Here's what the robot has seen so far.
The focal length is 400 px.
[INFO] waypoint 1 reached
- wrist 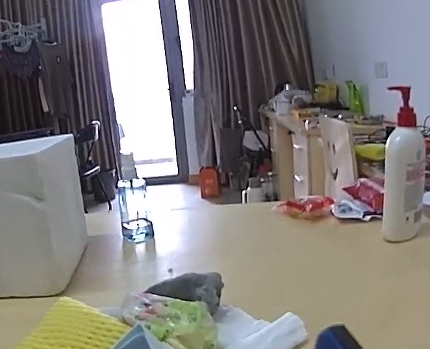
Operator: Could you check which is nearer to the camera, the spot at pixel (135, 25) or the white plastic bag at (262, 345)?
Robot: The white plastic bag at (262, 345)
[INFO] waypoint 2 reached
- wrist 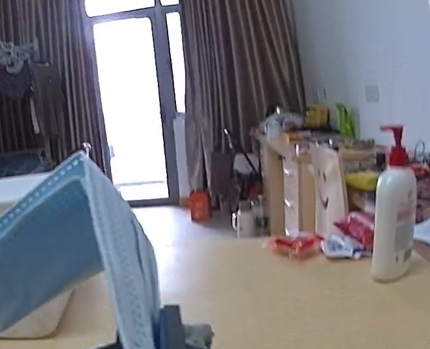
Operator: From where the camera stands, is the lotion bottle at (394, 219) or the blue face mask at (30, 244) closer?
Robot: The blue face mask
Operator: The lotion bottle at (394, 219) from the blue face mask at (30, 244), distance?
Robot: About 45.1 cm
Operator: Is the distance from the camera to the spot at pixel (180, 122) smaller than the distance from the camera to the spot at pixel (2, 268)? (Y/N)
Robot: N
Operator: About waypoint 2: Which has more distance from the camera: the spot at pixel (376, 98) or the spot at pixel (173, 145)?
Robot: The spot at pixel (173, 145)
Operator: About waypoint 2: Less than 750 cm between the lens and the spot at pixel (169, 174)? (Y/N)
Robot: Y
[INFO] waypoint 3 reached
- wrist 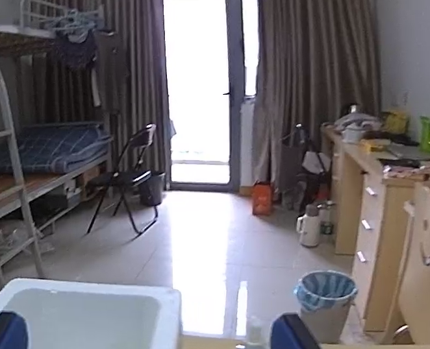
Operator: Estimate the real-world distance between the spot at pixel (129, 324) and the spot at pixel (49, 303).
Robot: About 8.2 cm
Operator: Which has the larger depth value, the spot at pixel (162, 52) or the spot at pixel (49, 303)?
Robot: The spot at pixel (162, 52)
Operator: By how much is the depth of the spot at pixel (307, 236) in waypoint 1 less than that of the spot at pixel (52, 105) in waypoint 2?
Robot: 302.1 cm
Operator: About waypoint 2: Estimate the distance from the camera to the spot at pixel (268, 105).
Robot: About 374.6 cm
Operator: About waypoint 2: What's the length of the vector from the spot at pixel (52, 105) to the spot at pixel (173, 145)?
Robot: About 124.7 cm
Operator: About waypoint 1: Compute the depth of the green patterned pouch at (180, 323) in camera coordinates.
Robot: About 28.3 cm
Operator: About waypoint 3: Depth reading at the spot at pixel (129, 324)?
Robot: About 35.1 cm
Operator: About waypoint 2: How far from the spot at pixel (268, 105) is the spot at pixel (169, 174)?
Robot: About 120.0 cm
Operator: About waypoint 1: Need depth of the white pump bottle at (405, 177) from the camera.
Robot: About 46.4 cm
